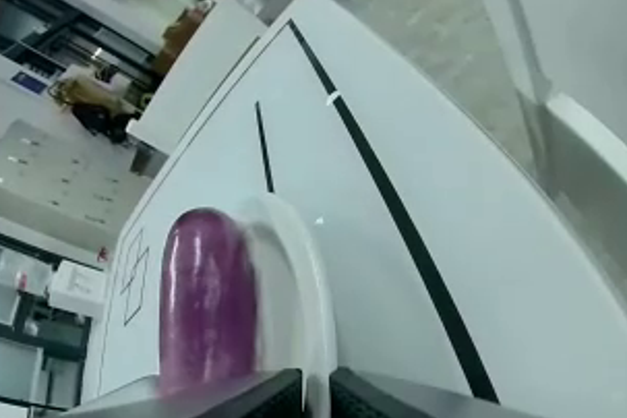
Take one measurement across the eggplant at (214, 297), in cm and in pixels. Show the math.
True span ≈ 4.5 cm
Opposite edges: (160, 297), (257, 297)
Span in the image = 257 − 160 = 97 px
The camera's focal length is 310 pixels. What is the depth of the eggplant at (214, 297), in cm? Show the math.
Depth = focal length × true span / span in the image = 310 × 4.5 / 97 = 14.4 cm
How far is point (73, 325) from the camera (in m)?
2.401
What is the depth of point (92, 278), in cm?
216.5
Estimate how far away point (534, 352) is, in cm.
8.1
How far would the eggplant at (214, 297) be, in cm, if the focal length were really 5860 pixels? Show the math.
Depth = focal length × true span / span in the image = 5860 × 4.5 / 97 = 271.9 cm
